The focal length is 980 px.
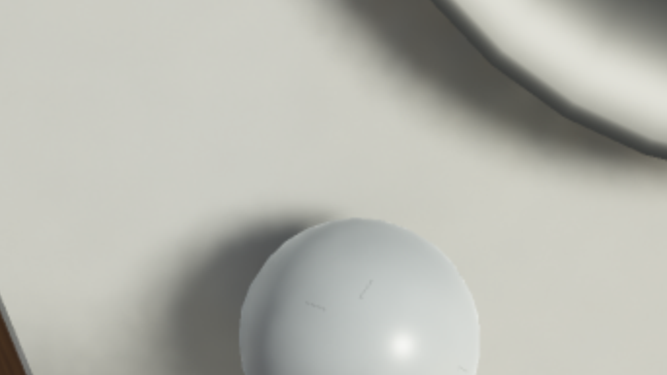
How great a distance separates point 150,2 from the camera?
0.176 m

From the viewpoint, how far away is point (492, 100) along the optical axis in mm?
188

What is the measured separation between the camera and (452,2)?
0.162 meters

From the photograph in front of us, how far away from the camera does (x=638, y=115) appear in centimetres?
17.2

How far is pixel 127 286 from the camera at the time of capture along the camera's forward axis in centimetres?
19.2

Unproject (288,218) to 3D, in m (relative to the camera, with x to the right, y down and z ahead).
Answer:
(-0.009, 0.006, 0.191)

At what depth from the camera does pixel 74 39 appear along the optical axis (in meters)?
0.177

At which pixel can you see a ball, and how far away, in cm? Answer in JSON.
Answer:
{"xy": [358, 339], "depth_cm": 15.6}

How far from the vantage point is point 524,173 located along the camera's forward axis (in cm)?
19.3

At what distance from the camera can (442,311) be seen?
0.530 ft
